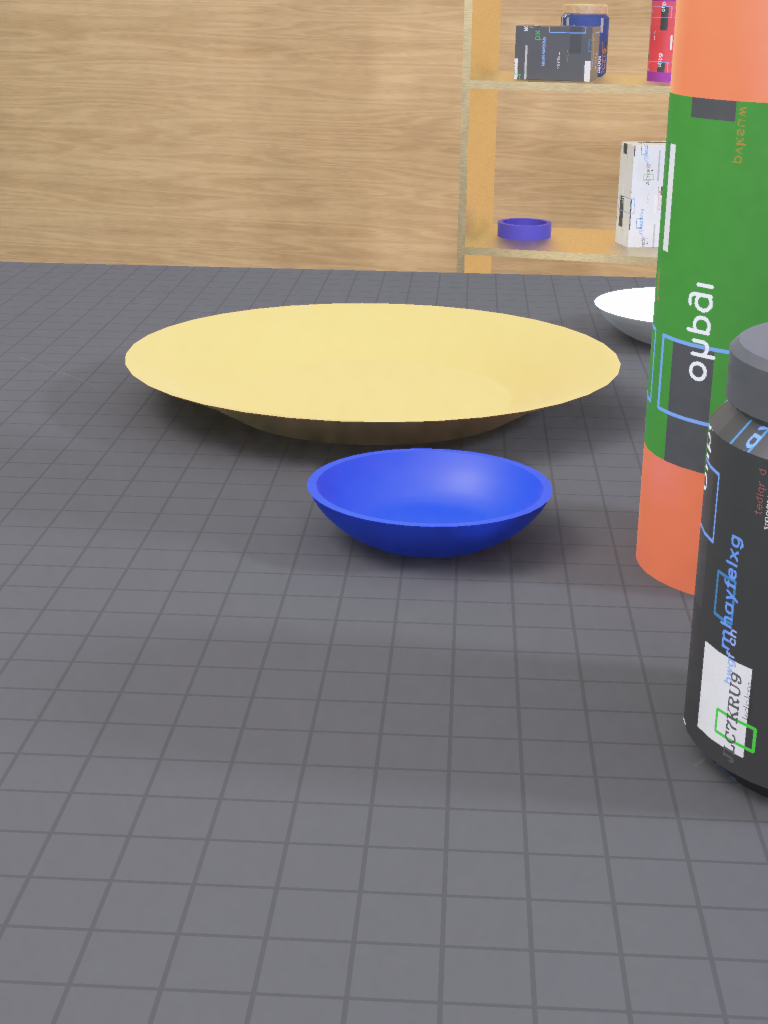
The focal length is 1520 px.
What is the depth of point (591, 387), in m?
0.632
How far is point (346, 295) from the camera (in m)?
0.911
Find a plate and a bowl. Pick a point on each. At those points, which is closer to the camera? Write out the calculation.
Plate: pixel (372, 369), depth: about 72.7 cm
Bowl: pixel (429, 499), depth: about 54.6 cm
Comparison: 54.6 < 72.7
Answer: bowl
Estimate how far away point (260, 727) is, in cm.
39.1
